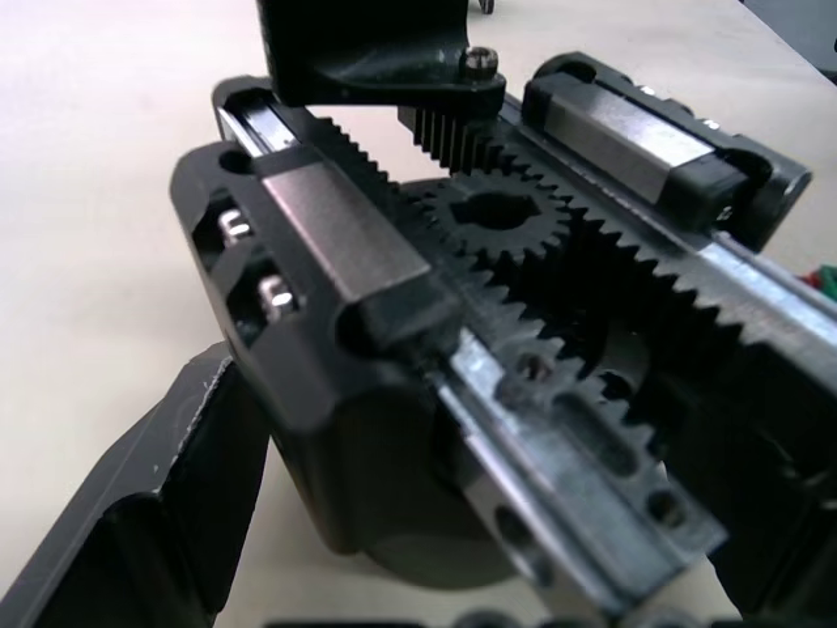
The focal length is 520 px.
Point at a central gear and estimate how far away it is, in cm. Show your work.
Pixel: (489, 215)
Edges: (431, 225), (566, 206)
Apparent span = √((566 - 431)² + (225 - 206)²) = 136 px
Real span ≈ 1.8 cm
Distance = focal length · real span / apparent span = 520 · 1.8 / 136 = 6.9 cm
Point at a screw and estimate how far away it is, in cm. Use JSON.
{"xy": [478, 62], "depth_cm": 7.3}
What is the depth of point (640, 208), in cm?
6.5
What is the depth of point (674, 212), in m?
0.063
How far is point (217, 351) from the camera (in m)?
0.078
